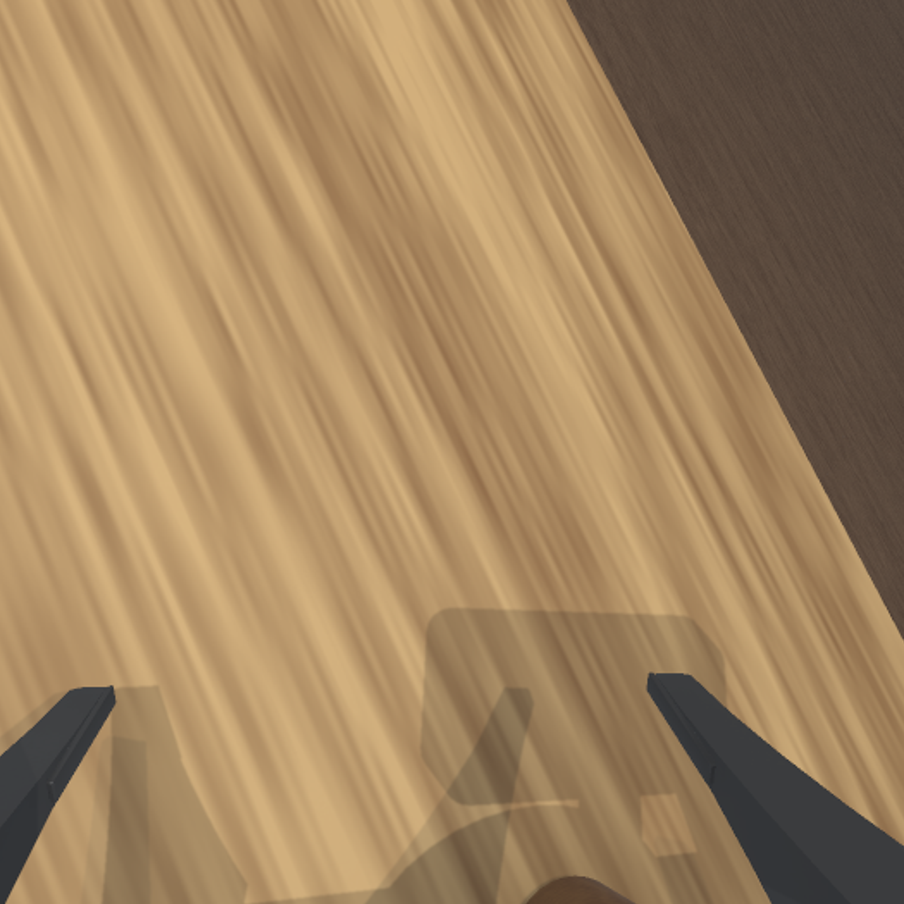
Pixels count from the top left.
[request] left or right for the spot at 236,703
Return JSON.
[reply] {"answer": "left"}
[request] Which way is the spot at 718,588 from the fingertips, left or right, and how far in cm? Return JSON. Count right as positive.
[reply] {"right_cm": 10.0}
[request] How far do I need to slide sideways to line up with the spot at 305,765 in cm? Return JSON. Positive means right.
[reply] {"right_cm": -1.7}
